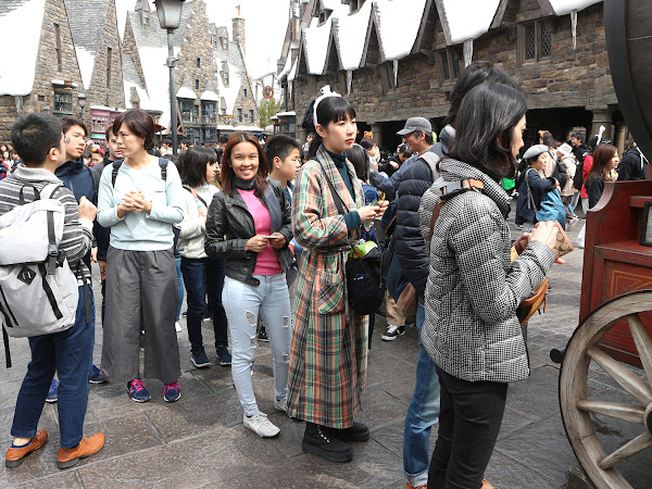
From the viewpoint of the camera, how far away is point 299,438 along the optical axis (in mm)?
3242

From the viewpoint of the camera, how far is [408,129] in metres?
4.38

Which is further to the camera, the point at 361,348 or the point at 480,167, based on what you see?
the point at 361,348

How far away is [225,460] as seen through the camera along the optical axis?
298 cm

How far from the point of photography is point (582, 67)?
13396 mm

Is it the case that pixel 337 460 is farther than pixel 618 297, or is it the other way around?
pixel 337 460

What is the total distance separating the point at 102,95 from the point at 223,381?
34.6 m

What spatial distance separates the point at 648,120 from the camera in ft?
6.96

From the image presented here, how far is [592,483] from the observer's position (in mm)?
2273

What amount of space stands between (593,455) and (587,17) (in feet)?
44.5

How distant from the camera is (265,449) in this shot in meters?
3.10

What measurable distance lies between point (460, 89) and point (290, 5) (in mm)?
42331

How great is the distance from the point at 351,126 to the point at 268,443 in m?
1.87

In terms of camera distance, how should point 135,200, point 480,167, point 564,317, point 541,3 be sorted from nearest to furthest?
1. point 480,167
2. point 135,200
3. point 564,317
4. point 541,3

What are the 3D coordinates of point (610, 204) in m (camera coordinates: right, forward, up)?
(1.23, 2.37, 0.17)

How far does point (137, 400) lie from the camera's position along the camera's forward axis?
372 cm

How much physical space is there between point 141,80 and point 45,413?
44.4 m

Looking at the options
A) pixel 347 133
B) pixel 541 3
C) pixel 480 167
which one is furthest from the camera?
pixel 541 3

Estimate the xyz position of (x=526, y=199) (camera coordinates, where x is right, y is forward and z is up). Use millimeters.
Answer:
(2424, 6584, 545)

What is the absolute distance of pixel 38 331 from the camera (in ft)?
8.57

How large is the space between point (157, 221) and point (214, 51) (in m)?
54.3

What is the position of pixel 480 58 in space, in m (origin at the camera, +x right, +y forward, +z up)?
(4.71, 16.60, 5.67)
